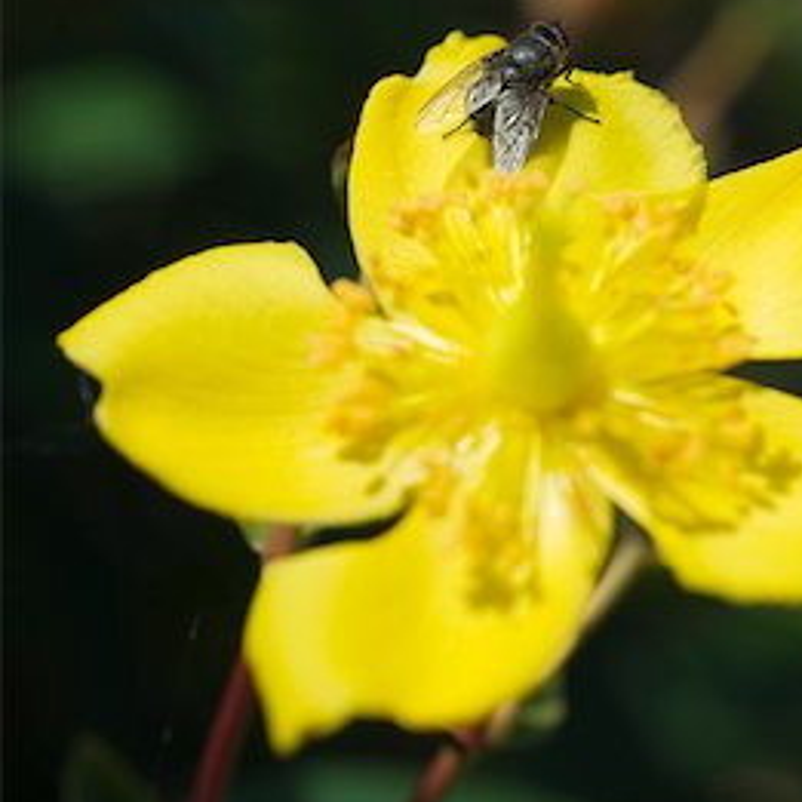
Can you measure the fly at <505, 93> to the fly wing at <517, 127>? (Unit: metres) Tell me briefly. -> Around 0.002 m, point to point.
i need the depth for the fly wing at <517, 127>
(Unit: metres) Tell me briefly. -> I'd estimate 0.166 m.
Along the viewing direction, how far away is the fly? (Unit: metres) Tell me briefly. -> Estimated at 0.165 m.
